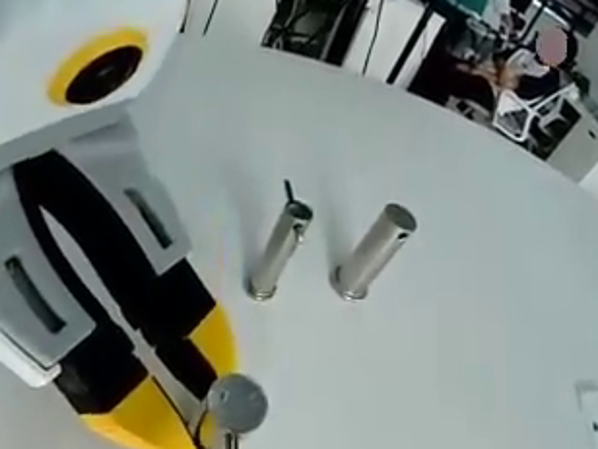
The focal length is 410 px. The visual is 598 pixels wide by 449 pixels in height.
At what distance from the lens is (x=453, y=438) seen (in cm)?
21.0

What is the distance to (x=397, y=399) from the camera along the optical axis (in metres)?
0.213

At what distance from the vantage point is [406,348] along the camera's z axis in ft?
0.792

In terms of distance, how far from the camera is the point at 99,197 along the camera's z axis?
5.07 inches

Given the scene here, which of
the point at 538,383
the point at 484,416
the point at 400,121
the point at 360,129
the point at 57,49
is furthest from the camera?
the point at 400,121

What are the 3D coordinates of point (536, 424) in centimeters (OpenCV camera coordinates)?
(18.9, 13.1, 24.8)

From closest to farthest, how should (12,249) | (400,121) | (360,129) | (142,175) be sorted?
(12,249) < (142,175) < (360,129) < (400,121)

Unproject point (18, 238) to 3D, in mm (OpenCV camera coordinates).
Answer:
(-78, 0, 98)

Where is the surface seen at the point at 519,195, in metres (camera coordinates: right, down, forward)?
(0.301, -0.057, 0.506)

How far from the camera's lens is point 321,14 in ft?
7.964

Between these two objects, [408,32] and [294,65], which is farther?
[408,32]

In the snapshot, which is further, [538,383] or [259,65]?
[259,65]

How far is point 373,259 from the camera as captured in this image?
0.228m

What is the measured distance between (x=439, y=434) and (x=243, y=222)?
0.176 m

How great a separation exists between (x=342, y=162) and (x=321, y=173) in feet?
0.116

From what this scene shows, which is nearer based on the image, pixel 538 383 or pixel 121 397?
pixel 121 397

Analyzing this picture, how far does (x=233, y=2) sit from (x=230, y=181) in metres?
1.762

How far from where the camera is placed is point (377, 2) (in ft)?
5.606

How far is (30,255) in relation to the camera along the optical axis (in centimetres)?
9.9

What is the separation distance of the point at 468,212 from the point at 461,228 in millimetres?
39

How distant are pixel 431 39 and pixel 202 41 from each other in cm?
176.5

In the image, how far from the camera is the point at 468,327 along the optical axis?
28.0 centimetres

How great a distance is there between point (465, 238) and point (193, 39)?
36.7 centimetres
